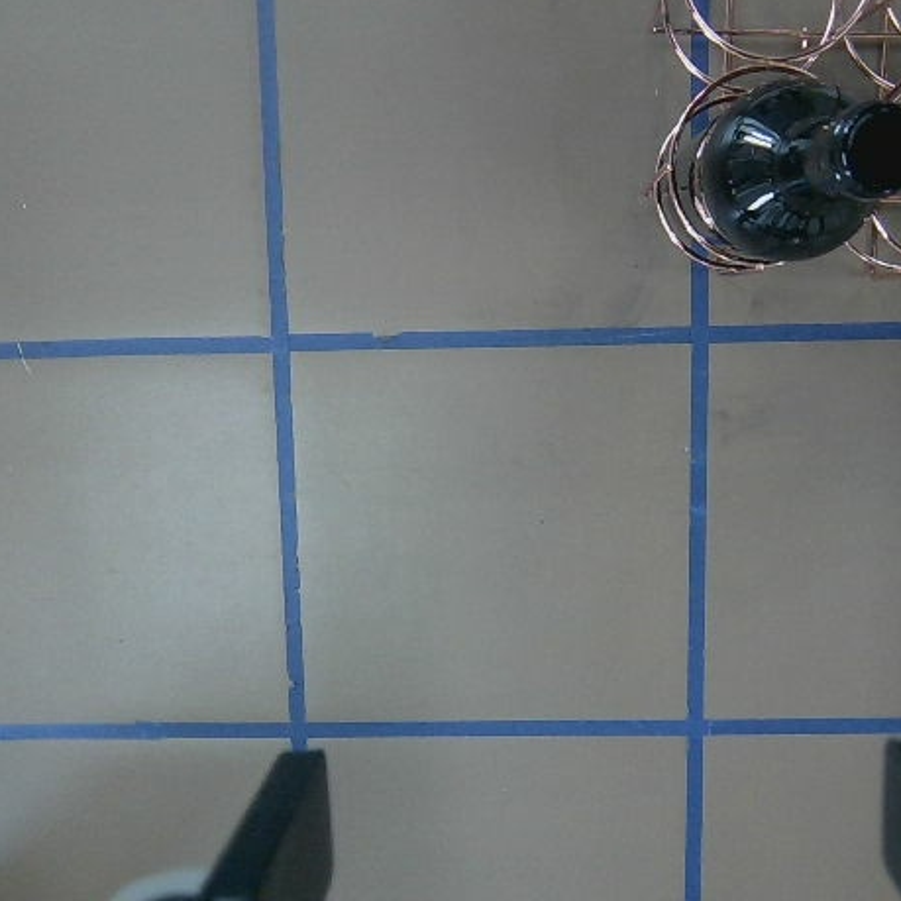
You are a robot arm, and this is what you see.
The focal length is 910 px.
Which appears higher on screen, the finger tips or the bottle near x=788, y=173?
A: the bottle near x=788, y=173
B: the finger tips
A

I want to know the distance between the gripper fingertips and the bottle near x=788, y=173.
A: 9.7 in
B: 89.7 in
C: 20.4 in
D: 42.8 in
A

